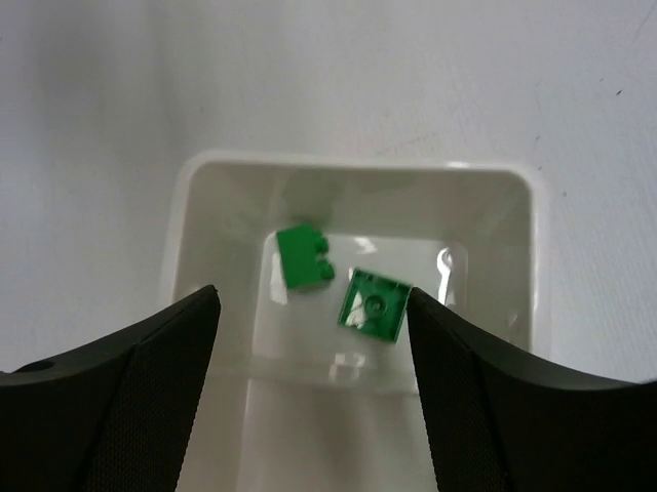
Q: Could you estimate how far pixel <151, 308> is from the camera? No need to be exact. Say it as you would aloud.
A: Two hundred fifty-six millimetres
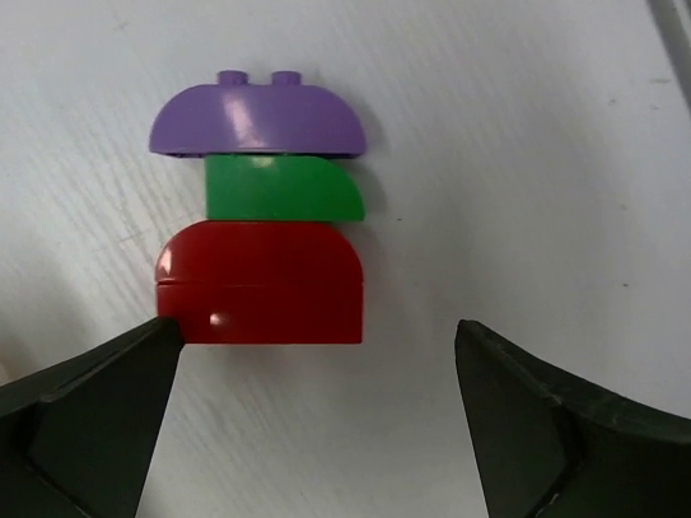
Q: Could you estimate how far pixel <631, 363> is from the camera? No need to be exact. Say it as you would aloud.
A: Two hundred one millimetres
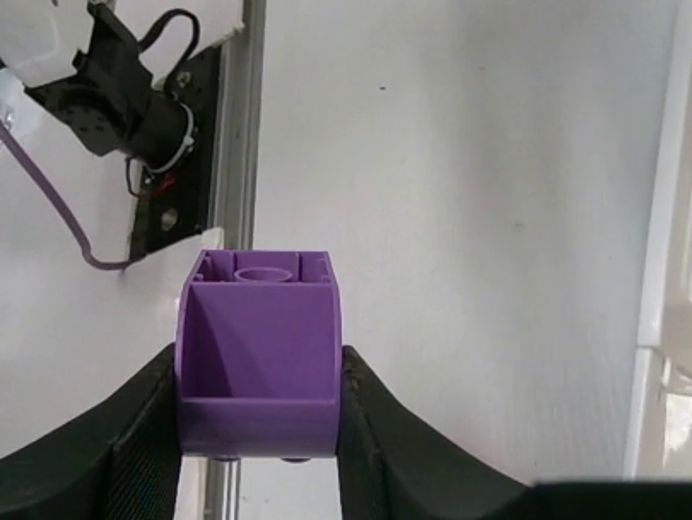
Q: Could you estimate how far pixel <378, 449> is from the camera? No need to be exact. Say it as you would aloud.
A: Eighty-nine millimetres
